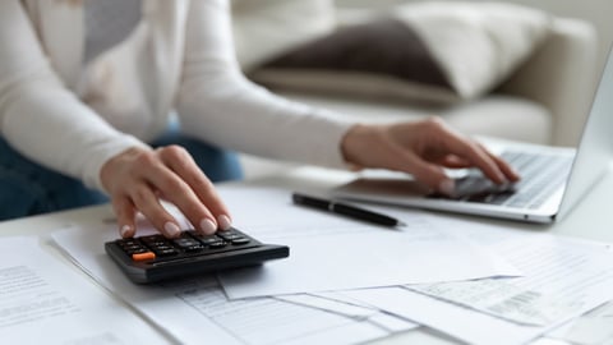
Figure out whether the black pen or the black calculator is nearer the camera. the black calculator
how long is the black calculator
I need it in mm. 138 mm
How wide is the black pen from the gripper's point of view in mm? 10 mm
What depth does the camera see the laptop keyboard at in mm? 1209 mm
